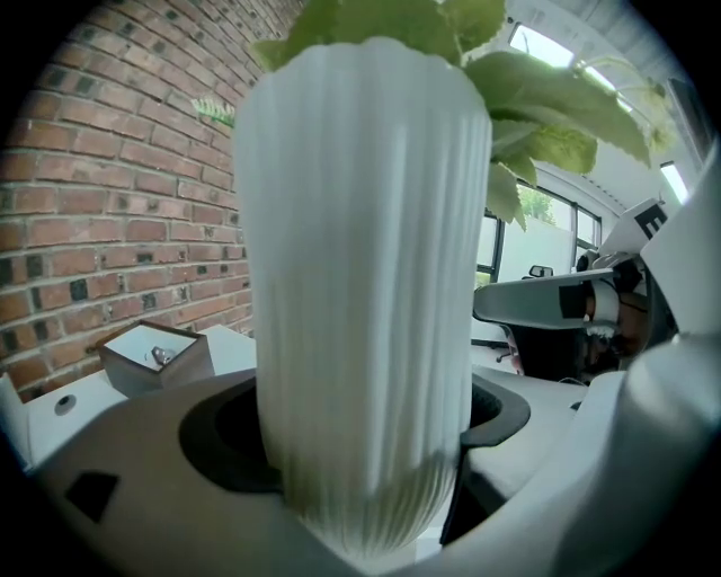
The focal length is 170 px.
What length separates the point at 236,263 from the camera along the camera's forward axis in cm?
55.0

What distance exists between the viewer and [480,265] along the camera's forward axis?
7.350 ft

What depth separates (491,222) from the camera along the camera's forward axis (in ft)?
6.80

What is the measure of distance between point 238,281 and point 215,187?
34.4 cm

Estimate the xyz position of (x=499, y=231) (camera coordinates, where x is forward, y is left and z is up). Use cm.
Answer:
(205.0, -204.9, 82.5)

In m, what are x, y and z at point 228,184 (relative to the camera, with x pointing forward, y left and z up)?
(0.433, 0.447, 0.346)

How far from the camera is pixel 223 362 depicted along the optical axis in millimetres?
312

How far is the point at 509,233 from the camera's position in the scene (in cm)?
206.1

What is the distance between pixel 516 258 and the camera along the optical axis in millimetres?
2103

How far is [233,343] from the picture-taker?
39.4 cm

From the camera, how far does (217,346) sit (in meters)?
0.36

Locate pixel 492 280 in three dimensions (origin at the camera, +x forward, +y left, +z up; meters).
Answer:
(2.206, -1.994, 0.107)

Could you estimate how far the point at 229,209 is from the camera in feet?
1.54
